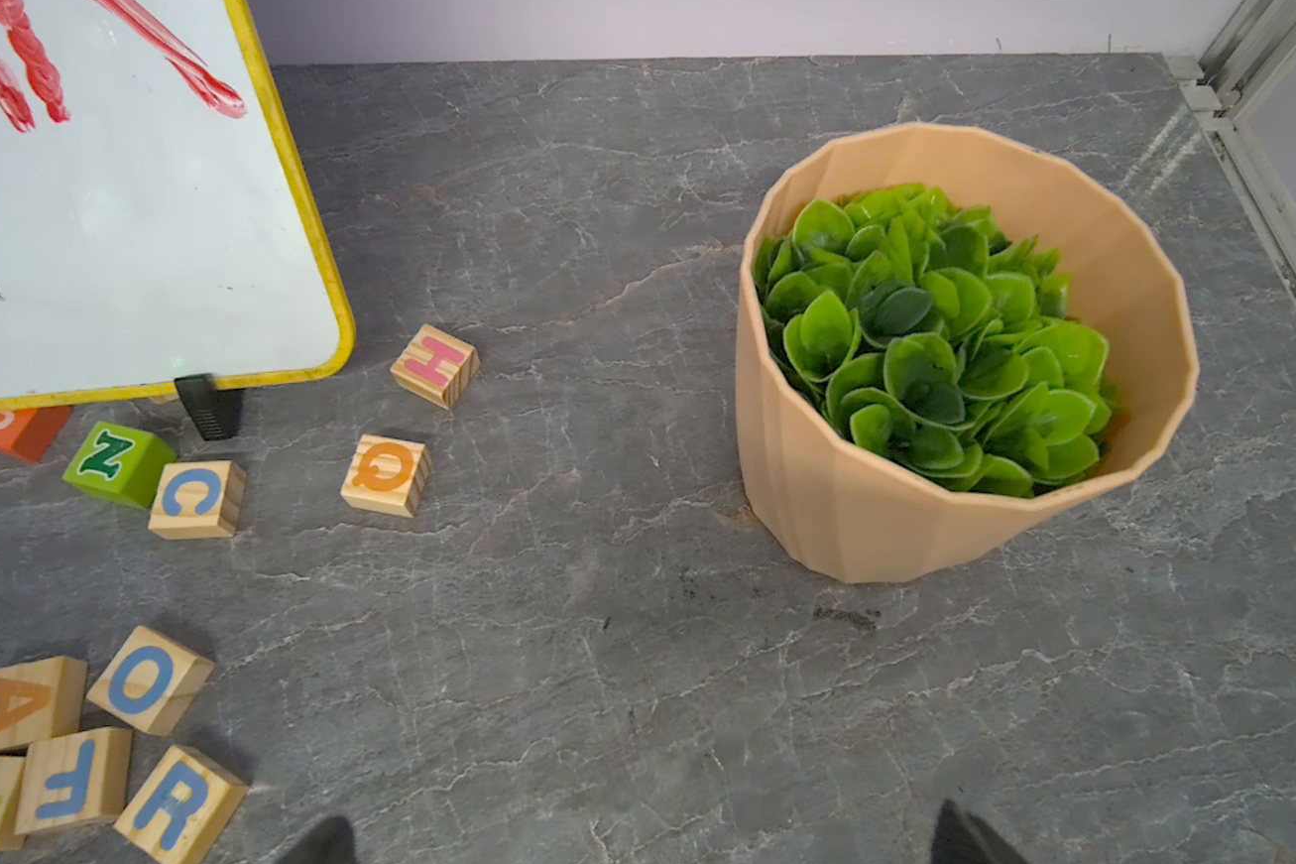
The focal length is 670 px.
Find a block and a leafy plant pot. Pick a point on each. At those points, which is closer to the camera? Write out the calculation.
Block: pixel (26, 703), depth: about 25.8 cm
Leafy plant pot: pixel (849, 508), depth: about 20.7 cm
Compare the depths: 20.7 < 25.8
Closer: leafy plant pot
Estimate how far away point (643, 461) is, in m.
0.317
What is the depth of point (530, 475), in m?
0.314
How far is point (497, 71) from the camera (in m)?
0.431
